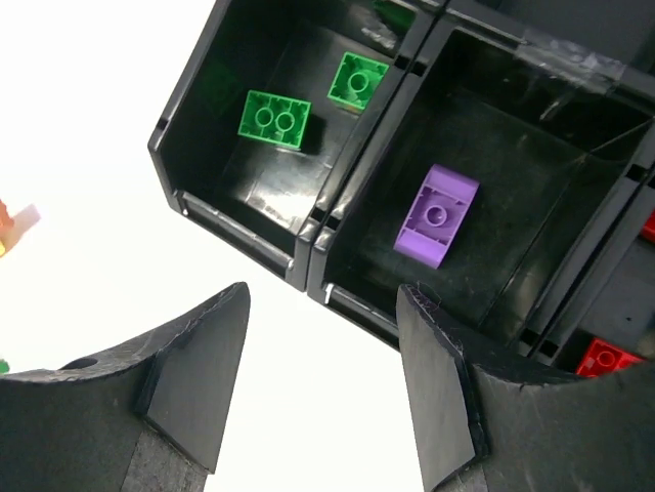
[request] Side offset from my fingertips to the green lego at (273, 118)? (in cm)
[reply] Left: 3.9cm
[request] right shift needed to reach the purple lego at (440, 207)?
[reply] Yes
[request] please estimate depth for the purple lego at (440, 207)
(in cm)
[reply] Roughly 25.0cm
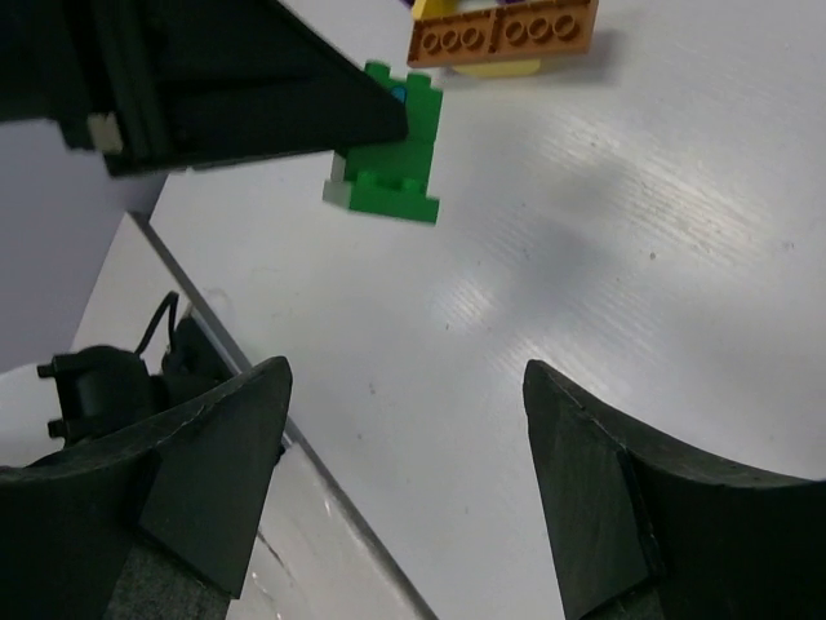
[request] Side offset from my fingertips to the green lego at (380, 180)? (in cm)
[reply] Left: 1.0cm
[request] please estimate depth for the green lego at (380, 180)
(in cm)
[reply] Roughly 17.8cm
